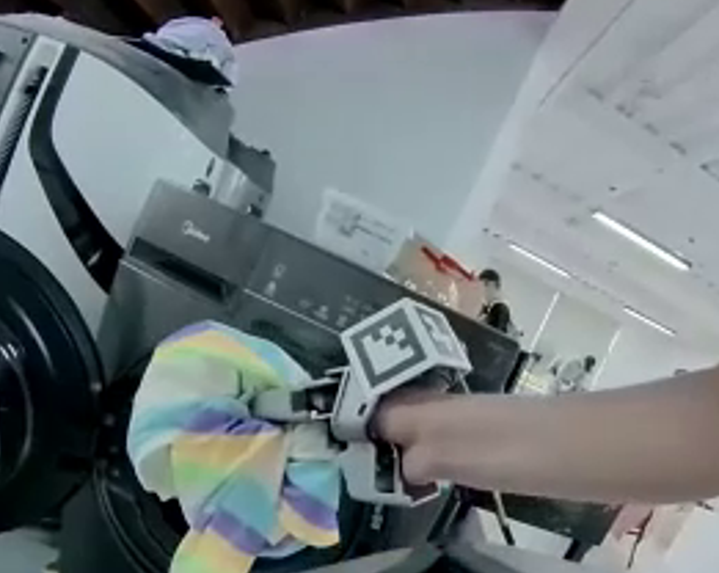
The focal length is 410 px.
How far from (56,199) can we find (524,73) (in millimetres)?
2100

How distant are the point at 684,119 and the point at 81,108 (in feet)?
9.561

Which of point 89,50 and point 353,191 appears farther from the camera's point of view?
point 353,191

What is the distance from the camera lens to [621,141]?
2437mm

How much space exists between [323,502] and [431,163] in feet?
6.095

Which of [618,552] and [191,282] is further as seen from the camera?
[618,552]

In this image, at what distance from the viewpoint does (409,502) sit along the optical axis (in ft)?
1.004

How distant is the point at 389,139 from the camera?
1.990 metres

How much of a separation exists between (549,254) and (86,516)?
220.05 inches

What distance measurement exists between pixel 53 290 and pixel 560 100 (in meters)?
2.879

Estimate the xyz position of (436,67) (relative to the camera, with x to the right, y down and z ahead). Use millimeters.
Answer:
(359, -1112, 1961)

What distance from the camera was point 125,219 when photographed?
2.640 ft

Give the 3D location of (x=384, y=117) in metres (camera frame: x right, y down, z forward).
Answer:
(0.106, -0.833, 1.984)

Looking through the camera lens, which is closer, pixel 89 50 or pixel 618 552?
pixel 89 50

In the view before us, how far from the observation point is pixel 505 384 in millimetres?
563

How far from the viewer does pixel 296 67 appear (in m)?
1.994

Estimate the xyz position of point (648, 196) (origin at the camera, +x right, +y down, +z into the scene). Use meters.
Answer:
(2.371, -0.804, 2.931)

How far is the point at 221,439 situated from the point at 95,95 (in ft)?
2.448

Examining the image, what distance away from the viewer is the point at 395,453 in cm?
31.5

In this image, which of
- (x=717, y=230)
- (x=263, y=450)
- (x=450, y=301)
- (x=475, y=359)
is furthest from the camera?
(x=717, y=230)

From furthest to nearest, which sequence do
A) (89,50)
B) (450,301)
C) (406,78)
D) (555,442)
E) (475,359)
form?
(406,78), (450,301), (89,50), (475,359), (555,442)

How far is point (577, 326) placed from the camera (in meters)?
5.361

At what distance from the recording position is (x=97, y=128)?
747mm
